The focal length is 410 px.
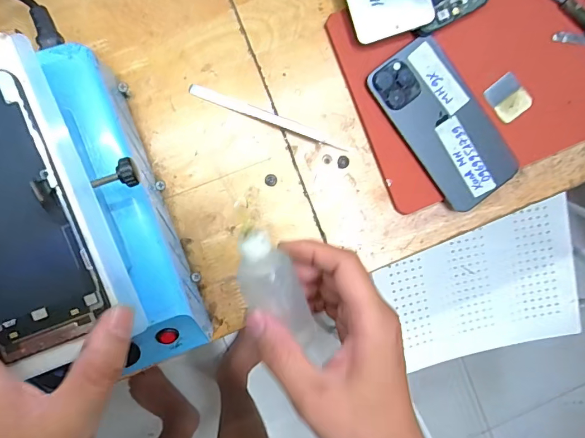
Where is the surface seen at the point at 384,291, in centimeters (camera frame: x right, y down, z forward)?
(15.7, 12.4, 70.2)

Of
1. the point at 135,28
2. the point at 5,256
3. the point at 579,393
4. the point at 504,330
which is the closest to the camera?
the point at 5,256

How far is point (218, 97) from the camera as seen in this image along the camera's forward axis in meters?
0.371

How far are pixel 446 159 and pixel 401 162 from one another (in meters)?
0.043

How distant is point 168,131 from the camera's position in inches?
14.45

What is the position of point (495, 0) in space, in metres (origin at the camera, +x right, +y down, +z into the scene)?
(0.184, -0.199, 0.376)

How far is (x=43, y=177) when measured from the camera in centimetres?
22.7

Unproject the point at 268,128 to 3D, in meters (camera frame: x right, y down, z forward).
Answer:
(-0.022, -0.085, 0.379)

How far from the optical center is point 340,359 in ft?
0.783

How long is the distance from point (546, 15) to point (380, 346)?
0.357 metres

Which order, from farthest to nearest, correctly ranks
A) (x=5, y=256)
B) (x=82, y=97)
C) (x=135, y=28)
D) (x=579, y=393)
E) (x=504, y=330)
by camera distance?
(x=579, y=393) > (x=504, y=330) > (x=135, y=28) > (x=82, y=97) > (x=5, y=256)

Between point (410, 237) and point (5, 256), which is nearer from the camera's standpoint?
point (5, 256)

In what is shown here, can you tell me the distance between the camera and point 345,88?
0.380 m

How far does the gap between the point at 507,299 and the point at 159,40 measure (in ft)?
2.256

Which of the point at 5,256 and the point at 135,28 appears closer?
the point at 5,256

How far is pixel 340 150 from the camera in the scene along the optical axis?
0.388 m

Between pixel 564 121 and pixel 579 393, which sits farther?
pixel 579 393

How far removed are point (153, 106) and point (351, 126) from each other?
0.184 meters

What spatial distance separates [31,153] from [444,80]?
33.7 cm

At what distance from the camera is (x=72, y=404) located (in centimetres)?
19.3

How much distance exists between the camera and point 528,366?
1.109 metres

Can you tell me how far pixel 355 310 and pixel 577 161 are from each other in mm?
313

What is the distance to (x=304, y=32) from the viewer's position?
37.5 centimetres
